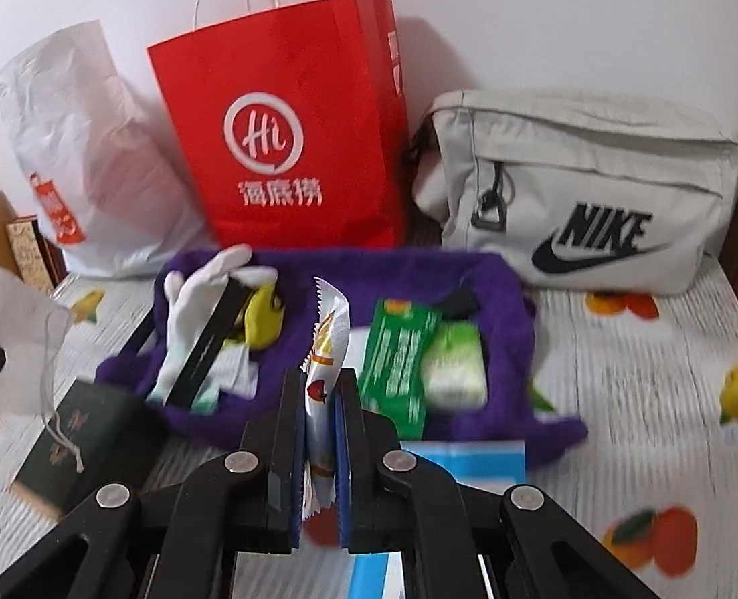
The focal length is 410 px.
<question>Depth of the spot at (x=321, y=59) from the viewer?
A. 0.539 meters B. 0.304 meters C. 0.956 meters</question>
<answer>B. 0.304 meters</answer>
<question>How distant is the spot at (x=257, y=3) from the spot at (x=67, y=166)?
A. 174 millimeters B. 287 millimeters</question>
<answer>B. 287 millimeters</answer>
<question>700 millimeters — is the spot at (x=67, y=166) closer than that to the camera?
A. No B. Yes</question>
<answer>B. Yes</answer>
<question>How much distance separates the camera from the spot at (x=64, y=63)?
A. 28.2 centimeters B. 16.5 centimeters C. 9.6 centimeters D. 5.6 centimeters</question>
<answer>A. 28.2 centimeters</answer>
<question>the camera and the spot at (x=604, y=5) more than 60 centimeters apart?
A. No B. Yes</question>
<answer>A. No</answer>
